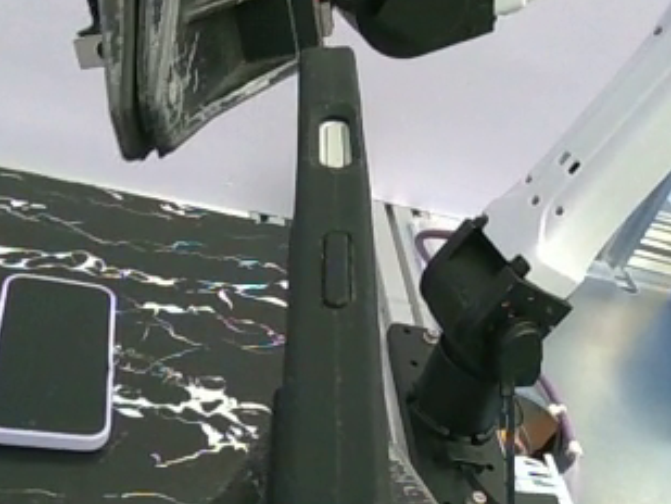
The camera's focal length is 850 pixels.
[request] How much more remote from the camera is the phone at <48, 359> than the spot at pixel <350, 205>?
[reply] by 40.9 centimeters
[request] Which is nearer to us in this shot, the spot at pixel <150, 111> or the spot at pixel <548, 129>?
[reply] I'd say the spot at pixel <150, 111>.
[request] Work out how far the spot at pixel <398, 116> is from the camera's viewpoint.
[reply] Looks like 84.1 centimeters.
